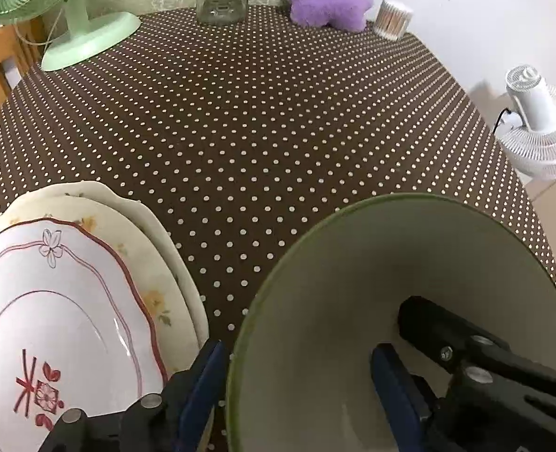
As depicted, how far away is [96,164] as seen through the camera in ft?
0.64

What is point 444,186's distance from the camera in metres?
0.23

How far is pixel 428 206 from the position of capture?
9.1 cm

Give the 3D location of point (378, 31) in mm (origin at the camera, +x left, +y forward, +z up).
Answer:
(-159, 389, 339)

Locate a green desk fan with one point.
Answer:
[57,8]

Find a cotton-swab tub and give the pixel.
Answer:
(393, 16)

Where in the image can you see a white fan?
[543, 126]

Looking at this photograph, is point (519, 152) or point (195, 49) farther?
point (519, 152)

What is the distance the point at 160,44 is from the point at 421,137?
1.094 feet

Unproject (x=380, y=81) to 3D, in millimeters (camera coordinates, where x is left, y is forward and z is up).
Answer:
(-119, 304, 181)

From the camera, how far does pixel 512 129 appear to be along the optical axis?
0.49 m

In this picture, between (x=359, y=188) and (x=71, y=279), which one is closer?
(x=71, y=279)

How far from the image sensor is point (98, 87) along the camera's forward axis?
251 millimetres

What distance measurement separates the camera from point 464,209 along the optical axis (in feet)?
0.29

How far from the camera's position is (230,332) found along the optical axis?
149 mm

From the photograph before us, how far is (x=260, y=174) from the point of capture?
0.20 meters

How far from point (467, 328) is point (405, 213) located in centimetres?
4.5

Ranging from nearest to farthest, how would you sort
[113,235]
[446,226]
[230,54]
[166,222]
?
[446,226], [113,235], [166,222], [230,54]

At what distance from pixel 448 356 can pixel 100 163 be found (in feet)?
0.82

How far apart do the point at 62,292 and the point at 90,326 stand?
0.085 feet
